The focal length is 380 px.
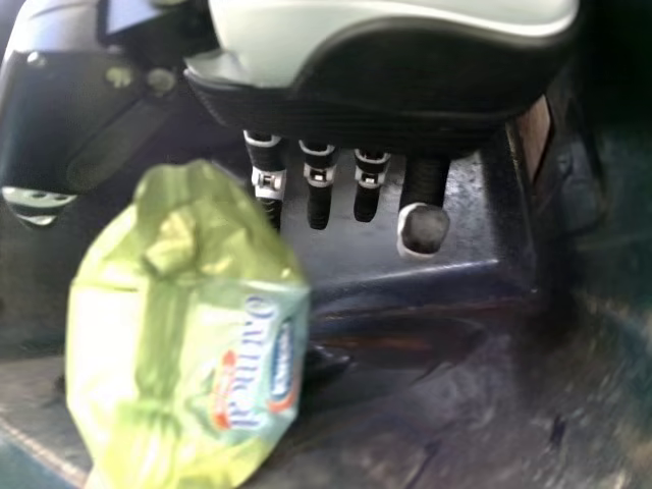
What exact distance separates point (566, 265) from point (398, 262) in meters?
0.171

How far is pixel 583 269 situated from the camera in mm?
106

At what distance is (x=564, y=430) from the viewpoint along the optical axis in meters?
0.057

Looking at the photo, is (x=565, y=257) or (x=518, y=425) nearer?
(x=518, y=425)

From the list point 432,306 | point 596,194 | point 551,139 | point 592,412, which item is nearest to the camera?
point 592,412

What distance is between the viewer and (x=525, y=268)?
0.244 metres

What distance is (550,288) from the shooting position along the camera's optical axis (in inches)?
7.14

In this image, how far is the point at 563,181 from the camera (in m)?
0.117

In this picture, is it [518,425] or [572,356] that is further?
[572,356]

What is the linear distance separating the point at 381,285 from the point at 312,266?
2.58 inches

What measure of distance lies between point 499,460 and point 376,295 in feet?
0.797

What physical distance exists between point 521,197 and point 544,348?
0.163 meters

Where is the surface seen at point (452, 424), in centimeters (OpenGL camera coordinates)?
(2.1, -3.9, -7.3)

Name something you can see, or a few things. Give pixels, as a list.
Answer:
- green packet [183,336]

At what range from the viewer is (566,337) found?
0.362 feet

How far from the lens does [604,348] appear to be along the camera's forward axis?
7.8 cm

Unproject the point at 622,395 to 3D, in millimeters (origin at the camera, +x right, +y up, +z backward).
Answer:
(50, -29, -56)

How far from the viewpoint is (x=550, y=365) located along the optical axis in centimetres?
9.3
